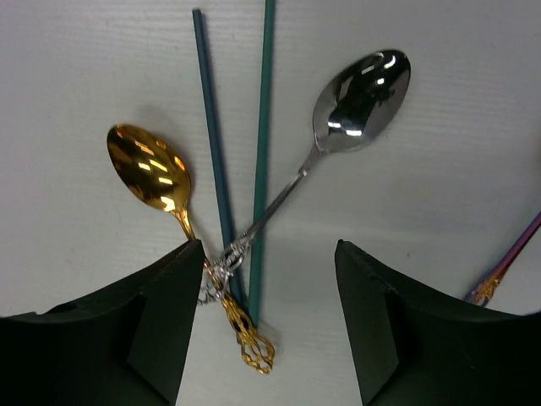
Let me check the distance from the shiny silver spoon at 363,93 to the gold metal spoon at 148,170.
A: 61 mm
B: 109 mm

B

Need depth of pixel 229,42 from the camera.
A: 305 mm
B: 164 mm

B

From this vantage point, how far off is the gold metal spoon at 148,170?
A: 330 mm
B: 167 mm

B

Give me the depth of the shiny silver spoon at 363,93.
A: 255 mm
B: 146 mm

B

Pixel 352,253 is less than 65 mm from camera, true?
A: No
B: Yes

A

How far does pixel 497,216 lie from the point of view of this shot?
A: 826 mm
B: 79 mm
C: 172 mm
D: 377 mm

C

what is distance of pixel 183,357 to the camera
A: 119 mm
B: 312 mm
C: 193 mm

A

Camera distance of pixel 352,86?
A: 147 mm
B: 62 mm
C: 95 mm
D: 226 mm

A

